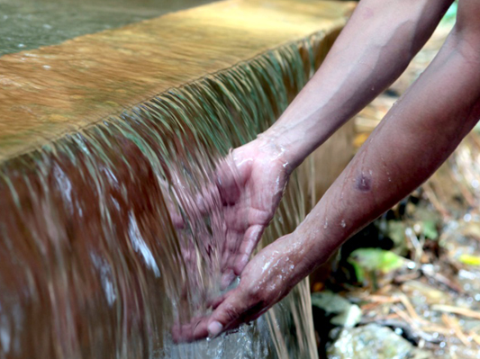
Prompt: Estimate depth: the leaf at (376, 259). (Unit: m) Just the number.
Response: 1.61

